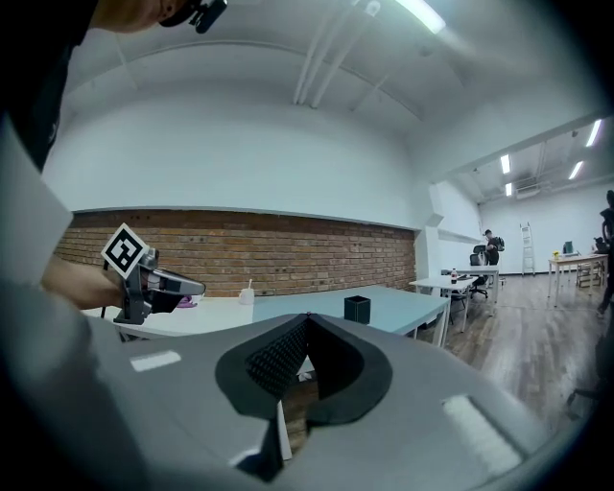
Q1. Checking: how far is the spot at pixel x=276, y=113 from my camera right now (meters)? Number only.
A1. 1.15

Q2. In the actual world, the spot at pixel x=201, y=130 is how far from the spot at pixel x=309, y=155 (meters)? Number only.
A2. 1.00

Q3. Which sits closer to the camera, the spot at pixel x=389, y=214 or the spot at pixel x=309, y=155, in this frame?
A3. spot at pixel x=309, y=155

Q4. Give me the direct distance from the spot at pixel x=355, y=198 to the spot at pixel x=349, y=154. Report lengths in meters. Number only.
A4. 0.52

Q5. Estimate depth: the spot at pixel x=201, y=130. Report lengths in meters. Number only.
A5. 0.90

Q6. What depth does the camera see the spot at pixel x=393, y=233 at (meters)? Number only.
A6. 1.65

